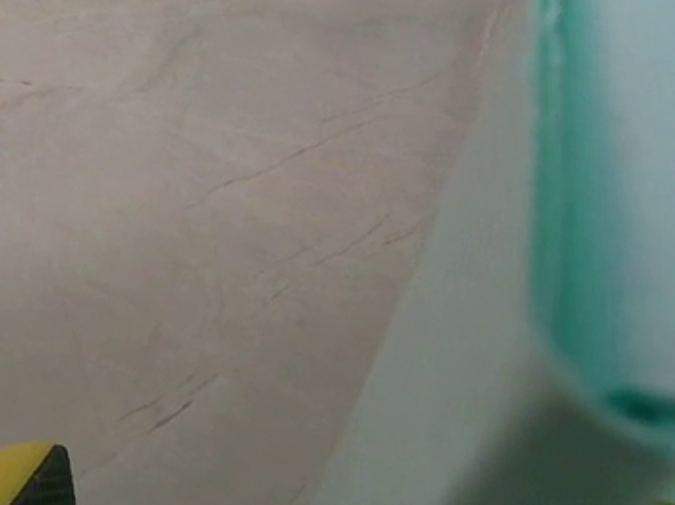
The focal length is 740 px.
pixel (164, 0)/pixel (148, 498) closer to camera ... pixel (148, 498)
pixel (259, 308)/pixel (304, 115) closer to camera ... pixel (259, 308)
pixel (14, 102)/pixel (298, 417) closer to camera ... pixel (298, 417)
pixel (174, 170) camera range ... 17.9 centimetres
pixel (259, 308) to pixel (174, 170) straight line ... 4.6 centimetres
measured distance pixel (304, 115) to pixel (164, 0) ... 7.2 centimetres
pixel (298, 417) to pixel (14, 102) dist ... 11.3 centimetres
